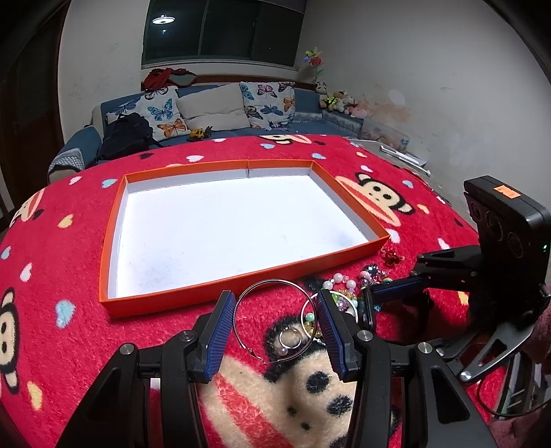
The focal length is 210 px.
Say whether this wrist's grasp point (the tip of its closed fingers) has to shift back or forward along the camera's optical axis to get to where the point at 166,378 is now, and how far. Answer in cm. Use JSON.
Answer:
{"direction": "back", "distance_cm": 7.6}

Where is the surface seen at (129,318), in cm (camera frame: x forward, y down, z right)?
(13.8, 6.6, -12.4)

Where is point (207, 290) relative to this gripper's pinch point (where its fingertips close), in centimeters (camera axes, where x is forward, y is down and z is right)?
(1.9, 0.3, -5.2)

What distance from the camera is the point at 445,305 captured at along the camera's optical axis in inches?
7.73

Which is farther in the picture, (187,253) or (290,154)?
(290,154)

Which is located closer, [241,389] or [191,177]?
[241,389]

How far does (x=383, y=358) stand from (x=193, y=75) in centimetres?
214.0

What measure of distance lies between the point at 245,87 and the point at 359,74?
1.295 m

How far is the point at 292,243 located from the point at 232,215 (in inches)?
3.09

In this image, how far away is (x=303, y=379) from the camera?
13.2 cm

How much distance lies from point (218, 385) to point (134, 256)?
0.145 metres

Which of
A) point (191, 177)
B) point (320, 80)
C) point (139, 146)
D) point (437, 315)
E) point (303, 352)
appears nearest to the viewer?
point (303, 352)

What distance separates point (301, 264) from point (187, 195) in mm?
178

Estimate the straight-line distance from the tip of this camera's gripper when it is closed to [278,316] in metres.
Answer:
0.049

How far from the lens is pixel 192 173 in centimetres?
27.1

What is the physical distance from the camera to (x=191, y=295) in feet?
0.483

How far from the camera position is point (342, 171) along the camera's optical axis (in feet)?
1.313

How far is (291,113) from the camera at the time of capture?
1837 mm

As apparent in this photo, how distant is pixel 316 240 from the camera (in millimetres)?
244

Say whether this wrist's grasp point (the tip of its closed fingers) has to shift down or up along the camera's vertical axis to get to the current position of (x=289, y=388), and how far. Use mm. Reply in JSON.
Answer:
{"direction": "down", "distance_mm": 73}

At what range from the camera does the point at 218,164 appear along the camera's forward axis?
0.282m

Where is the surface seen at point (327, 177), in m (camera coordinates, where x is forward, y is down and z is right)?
(0.319, -0.098, 0.081)

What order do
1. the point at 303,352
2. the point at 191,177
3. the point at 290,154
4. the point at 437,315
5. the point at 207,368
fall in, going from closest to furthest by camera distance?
the point at 207,368 < the point at 303,352 < the point at 437,315 < the point at 191,177 < the point at 290,154

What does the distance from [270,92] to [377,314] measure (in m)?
2.034

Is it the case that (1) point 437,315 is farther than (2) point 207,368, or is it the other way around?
(1) point 437,315

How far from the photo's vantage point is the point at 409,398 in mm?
51

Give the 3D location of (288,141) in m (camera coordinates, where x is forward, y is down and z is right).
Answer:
(0.481, -0.242, 0.028)
